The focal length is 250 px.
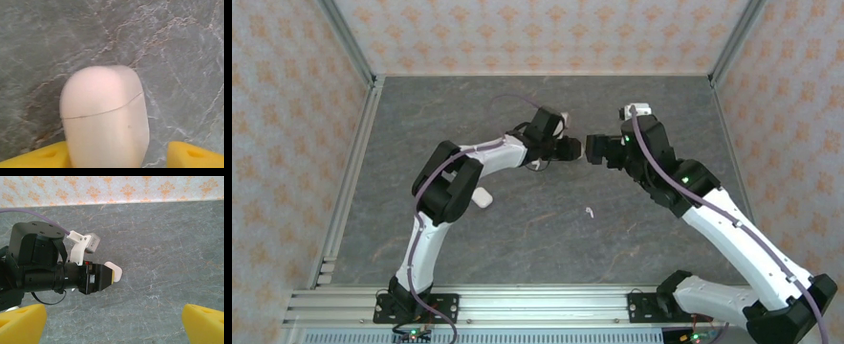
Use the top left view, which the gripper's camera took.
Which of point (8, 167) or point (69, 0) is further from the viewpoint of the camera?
point (69, 0)

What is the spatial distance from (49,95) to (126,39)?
0.053 metres

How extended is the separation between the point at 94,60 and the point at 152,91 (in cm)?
4.0

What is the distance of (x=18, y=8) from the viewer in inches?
4.33

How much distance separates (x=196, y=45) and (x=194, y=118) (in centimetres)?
4.9

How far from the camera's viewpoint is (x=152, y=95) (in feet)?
0.473

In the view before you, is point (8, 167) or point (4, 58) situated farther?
point (4, 58)

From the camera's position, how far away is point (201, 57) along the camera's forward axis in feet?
0.548

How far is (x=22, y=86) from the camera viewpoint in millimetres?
109

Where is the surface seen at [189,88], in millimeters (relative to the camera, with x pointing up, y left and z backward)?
(-2, -51, -159)

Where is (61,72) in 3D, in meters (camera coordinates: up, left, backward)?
(0.006, 0.024, -0.118)

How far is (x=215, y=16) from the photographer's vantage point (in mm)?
178

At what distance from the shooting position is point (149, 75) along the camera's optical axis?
0.473 ft

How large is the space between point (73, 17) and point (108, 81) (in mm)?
61

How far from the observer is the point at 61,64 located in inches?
4.66

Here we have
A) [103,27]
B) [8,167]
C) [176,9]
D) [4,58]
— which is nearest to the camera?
[8,167]

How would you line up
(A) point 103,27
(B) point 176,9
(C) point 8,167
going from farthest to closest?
(B) point 176,9 > (A) point 103,27 > (C) point 8,167

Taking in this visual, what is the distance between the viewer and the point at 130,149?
0.243 ft

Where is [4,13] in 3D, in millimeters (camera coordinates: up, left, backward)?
(31, 47, -107)

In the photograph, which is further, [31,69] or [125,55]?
[125,55]

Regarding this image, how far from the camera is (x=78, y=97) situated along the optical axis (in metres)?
0.073

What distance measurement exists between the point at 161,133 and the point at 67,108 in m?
0.086

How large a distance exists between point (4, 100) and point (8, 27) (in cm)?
3.2
